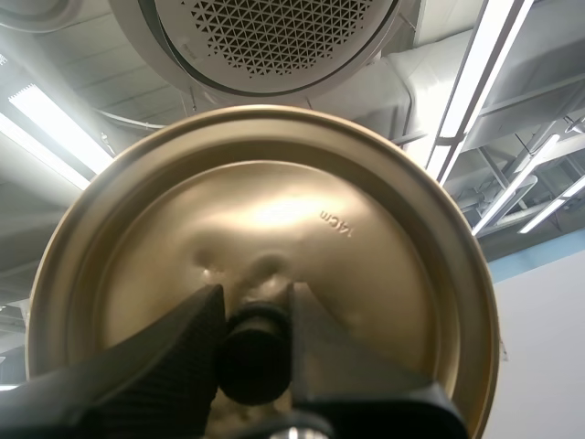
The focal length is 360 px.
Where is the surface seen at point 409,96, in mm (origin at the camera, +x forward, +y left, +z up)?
(1989, -618, 686)

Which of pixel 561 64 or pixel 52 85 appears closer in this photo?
pixel 52 85

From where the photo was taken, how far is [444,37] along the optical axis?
7.044ft

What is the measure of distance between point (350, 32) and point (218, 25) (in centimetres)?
40.8

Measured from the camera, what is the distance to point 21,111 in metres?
1.473

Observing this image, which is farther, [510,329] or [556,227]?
[556,227]

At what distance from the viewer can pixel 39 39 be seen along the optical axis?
1.714 m

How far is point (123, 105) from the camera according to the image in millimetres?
2184

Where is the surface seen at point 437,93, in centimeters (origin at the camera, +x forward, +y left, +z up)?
(203.6, -79.7, 71.9)

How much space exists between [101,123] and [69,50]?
409 mm

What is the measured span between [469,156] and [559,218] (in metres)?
2.299

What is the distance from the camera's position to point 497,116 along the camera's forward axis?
2.408 m

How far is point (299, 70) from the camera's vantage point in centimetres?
116.2

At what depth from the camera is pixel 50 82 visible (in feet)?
5.360

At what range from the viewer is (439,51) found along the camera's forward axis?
82.87 inches

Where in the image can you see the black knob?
[253, 360]

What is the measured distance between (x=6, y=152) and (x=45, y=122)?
2.631ft

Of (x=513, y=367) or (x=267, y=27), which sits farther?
(x=267, y=27)
